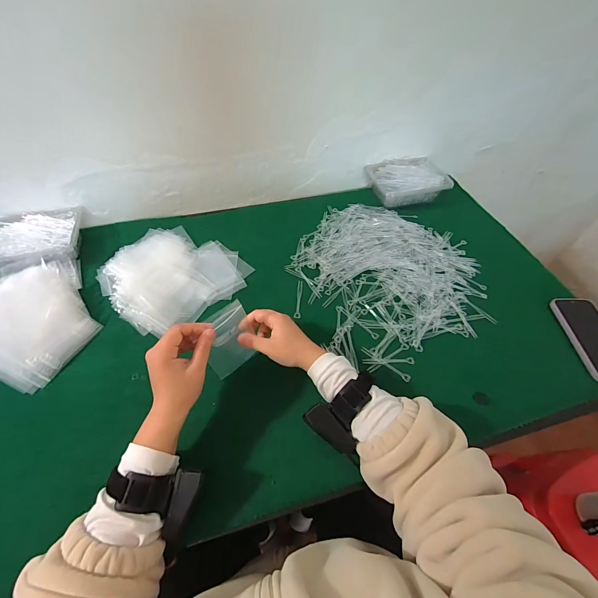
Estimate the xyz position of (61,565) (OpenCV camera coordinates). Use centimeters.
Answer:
(-22.2, 24.9, 28.3)

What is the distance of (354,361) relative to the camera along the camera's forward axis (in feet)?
1.606

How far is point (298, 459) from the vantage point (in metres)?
0.404

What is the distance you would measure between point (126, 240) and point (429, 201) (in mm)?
697

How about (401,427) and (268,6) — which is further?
(268,6)

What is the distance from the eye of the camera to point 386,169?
719 mm

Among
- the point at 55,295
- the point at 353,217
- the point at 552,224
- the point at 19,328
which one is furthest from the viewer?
the point at 552,224

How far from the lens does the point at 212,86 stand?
1.867 feet

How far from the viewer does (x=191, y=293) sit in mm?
557

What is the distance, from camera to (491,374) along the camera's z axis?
1.588 feet

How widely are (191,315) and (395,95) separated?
627 mm

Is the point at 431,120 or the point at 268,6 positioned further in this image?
the point at 431,120

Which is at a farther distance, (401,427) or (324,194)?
(324,194)

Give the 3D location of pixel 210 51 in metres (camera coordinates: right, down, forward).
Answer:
(-0.158, -0.442, 0.540)

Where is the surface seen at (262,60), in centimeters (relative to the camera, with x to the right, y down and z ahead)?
(-6.5, -43.3, 54.9)

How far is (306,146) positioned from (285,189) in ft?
0.338

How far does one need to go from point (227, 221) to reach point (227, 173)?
0.339 feet

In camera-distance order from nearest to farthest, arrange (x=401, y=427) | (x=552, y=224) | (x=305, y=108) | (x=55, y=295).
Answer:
1. (x=401, y=427)
2. (x=55, y=295)
3. (x=305, y=108)
4. (x=552, y=224)

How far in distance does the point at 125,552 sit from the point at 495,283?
26.57 inches

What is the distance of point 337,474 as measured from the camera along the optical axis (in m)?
0.389

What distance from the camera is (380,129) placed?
698mm

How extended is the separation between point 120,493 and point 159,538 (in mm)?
64

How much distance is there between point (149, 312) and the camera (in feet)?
1.694
